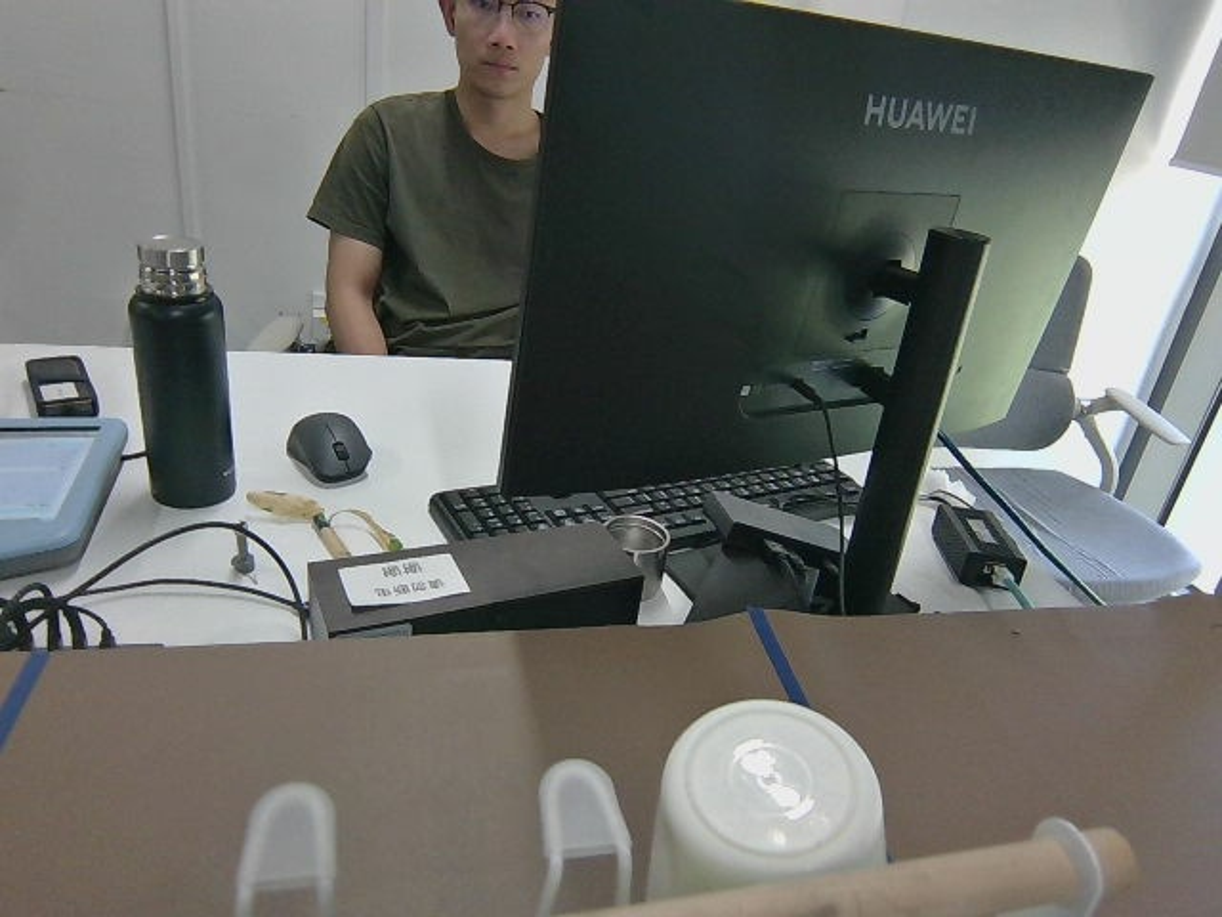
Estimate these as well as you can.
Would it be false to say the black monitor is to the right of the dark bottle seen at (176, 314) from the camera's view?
No.
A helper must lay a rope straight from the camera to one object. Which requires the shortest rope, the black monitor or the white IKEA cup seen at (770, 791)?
The white IKEA cup.
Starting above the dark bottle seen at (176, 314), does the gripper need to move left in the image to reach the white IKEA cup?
No.
